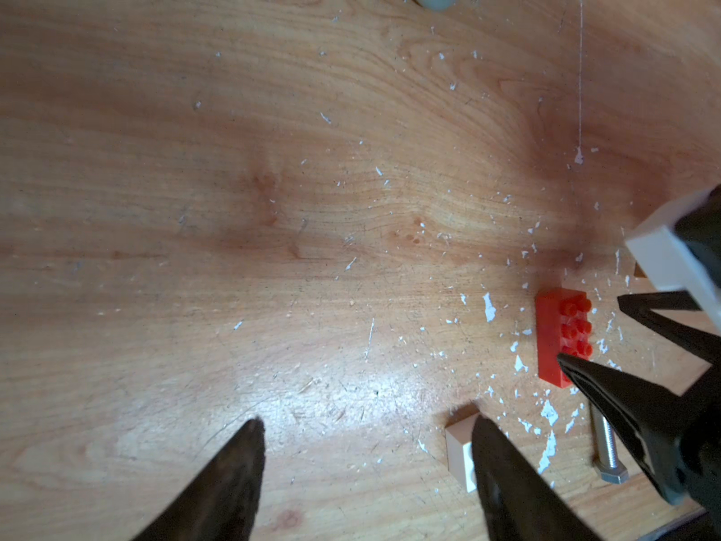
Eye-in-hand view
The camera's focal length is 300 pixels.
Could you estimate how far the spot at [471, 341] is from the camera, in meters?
0.213 m
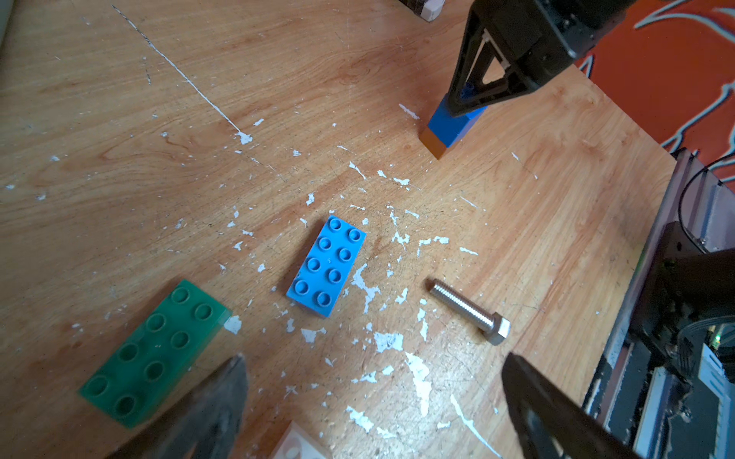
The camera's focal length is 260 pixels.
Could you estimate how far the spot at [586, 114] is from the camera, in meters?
0.403 m
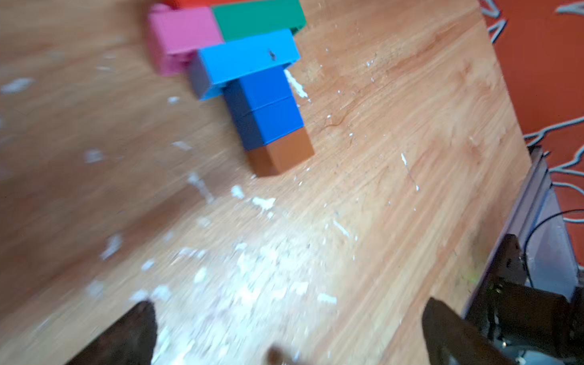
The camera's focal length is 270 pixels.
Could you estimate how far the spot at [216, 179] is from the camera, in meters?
0.170 m
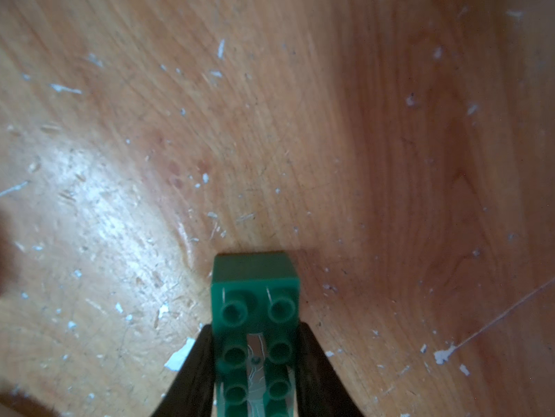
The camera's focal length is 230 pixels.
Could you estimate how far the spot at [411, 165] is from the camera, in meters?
0.105 m
